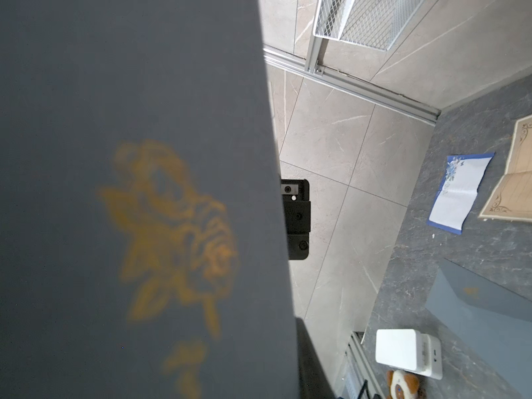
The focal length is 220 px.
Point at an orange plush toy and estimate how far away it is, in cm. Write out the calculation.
Position in the image: (402, 381)
Edges: (387, 384), (419, 384)
Size in pixels = 419 - 387 = 32 px
Actual size ≈ 6.5 cm
Distance = focal length * actual size / size in pixels = 220 * 6.5 / 32 = 44.7 cm
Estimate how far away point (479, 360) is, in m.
0.356
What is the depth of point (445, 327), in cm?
43.5
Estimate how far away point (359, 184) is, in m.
0.748
